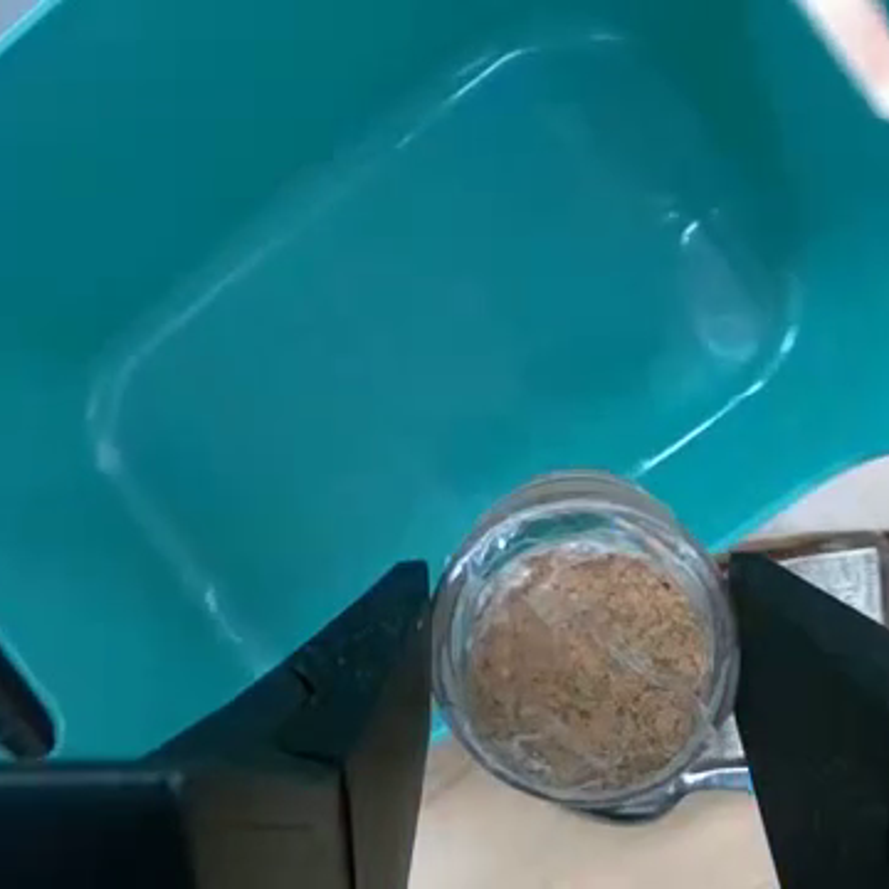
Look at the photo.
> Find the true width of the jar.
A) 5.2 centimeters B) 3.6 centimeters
B) 3.6 centimeters
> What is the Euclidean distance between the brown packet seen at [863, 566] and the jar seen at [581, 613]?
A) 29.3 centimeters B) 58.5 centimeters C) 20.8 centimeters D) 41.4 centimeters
C) 20.8 centimeters
